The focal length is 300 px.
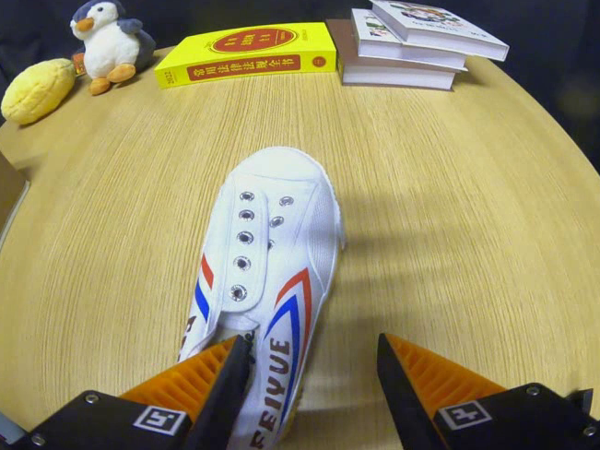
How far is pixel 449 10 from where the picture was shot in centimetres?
43.3

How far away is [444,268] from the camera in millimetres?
204

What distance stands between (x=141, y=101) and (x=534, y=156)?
1.717 ft

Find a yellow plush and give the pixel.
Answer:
[39,89]

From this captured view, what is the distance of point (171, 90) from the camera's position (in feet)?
1.193

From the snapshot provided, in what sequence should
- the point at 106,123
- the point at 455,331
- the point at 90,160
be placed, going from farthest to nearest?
the point at 106,123 > the point at 90,160 > the point at 455,331

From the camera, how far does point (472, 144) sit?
27.9cm

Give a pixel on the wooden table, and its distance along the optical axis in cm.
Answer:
(464, 245), 21.4 cm

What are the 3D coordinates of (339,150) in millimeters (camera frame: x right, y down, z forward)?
(37, -80, 276)

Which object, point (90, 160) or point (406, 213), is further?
point (90, 160)

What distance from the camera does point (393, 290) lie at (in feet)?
0.646

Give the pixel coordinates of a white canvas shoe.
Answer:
(267, 264)

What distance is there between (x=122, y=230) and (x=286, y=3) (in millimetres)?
604

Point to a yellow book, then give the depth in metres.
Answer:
(247, 53), 0.339 metres

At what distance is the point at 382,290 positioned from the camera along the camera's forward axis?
0.198 meters

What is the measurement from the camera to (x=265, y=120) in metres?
0.308

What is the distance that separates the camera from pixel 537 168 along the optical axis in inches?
10.22

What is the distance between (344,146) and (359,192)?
0.065m

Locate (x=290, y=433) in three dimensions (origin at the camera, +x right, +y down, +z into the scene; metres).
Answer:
(-0.007, 0.147, 0.143)

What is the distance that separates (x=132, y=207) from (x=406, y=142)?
275 millimetres

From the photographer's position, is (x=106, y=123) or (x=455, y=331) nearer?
(x=455, y=331)

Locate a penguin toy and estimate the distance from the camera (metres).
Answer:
[107, 43], 0.335 metres
